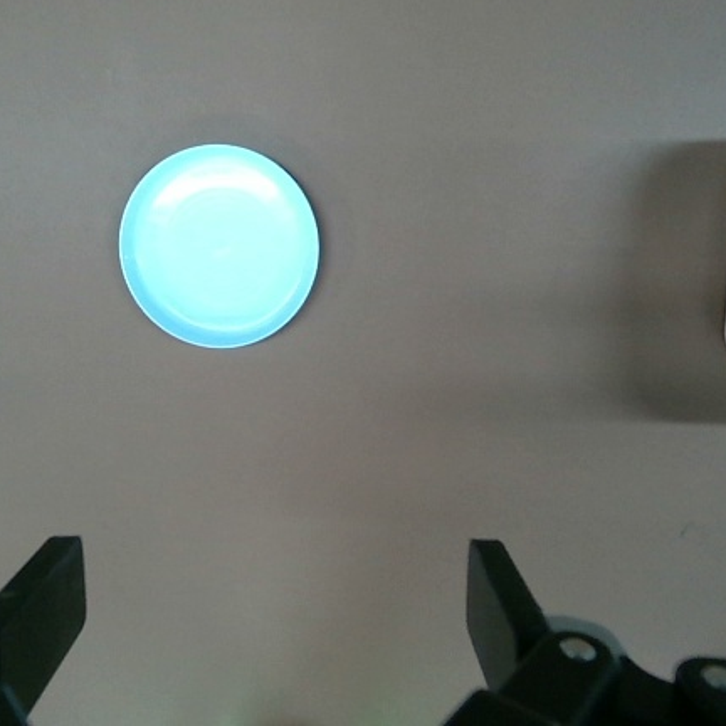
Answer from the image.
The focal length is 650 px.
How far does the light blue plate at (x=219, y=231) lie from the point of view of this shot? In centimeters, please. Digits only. 60.5
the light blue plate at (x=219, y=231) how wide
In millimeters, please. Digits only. 183
